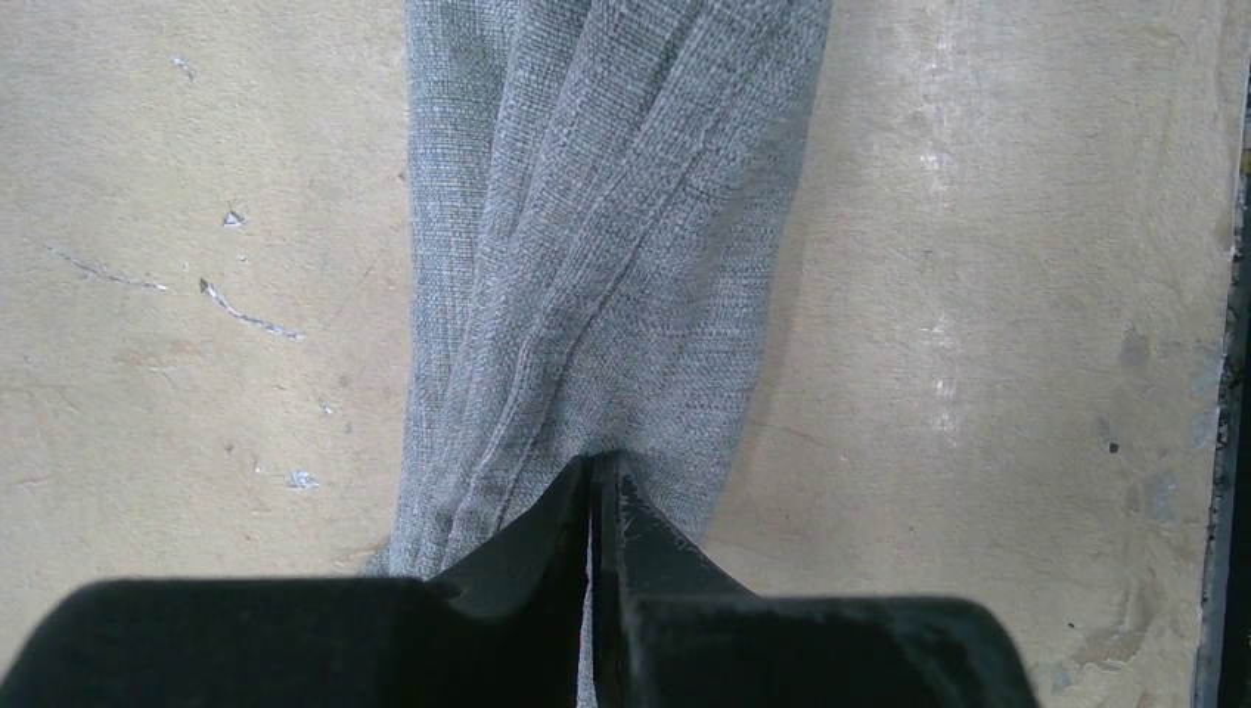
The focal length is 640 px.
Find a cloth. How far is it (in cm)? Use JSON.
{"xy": [610, 111], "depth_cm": 11.5}
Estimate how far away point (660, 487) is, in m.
0.148
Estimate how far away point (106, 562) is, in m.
0.183
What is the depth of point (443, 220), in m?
0.141
